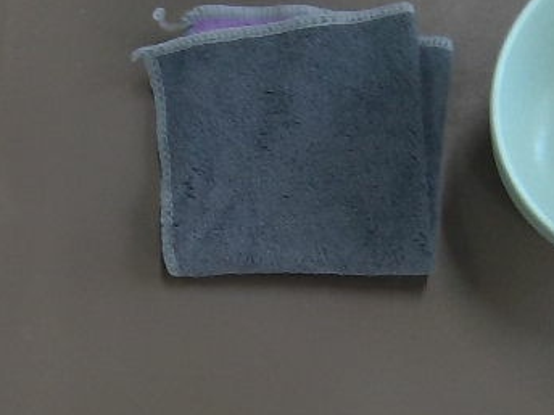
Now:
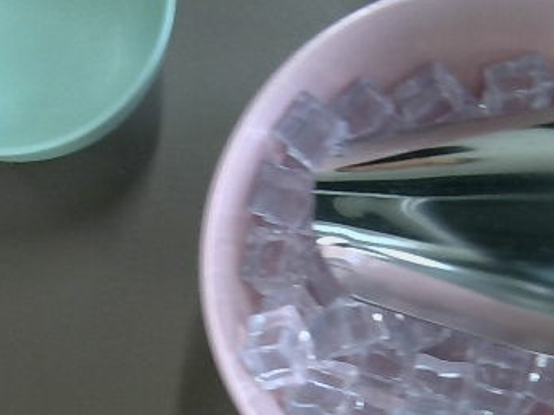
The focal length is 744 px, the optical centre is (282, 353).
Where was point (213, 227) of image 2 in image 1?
out of view
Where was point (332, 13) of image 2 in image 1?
out of view
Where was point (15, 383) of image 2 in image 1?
out of view
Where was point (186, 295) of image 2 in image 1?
out of view
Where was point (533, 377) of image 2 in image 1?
out of view
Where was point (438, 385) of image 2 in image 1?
out of view
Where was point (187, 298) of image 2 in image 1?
out of view
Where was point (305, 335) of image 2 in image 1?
out of view
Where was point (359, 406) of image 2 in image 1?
out of view
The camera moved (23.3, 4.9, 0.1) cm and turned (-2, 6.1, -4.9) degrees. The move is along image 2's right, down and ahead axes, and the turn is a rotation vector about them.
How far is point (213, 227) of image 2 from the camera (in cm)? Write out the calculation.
Match in image 1: out of view, so can't triangulate
Estimated depth ~ 26.3 cm
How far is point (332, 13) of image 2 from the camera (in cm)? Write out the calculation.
Match in image 1: out of view, so can't triangulate
Estimated depth ~ 35.2 cm
